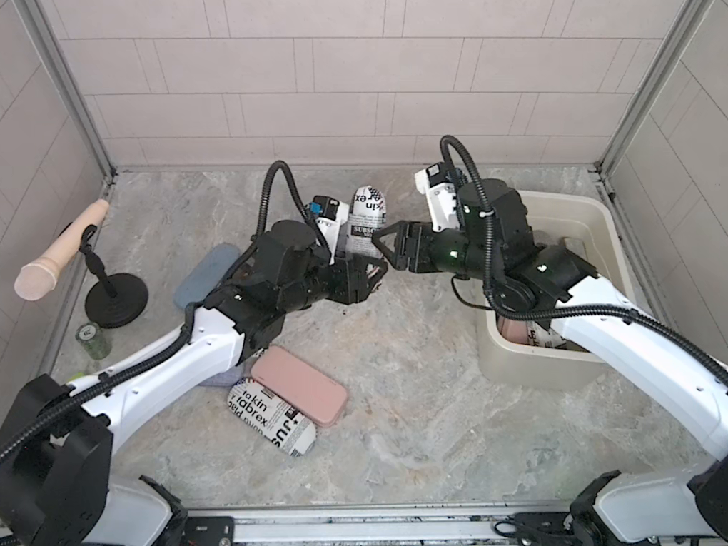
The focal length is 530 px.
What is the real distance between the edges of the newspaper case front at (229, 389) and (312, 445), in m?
0.158
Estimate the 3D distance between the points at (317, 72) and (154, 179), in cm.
45.0
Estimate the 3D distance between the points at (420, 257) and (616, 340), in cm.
24.3
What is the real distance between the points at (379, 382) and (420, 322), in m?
0.140
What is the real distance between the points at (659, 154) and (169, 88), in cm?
100.4
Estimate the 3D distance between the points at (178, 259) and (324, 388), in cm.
40.7
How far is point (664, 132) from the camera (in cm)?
106.1
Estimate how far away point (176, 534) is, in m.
0.650
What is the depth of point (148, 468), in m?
0.809
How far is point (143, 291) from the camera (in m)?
1.005
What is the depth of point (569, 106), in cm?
114.6
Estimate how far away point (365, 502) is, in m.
0.784
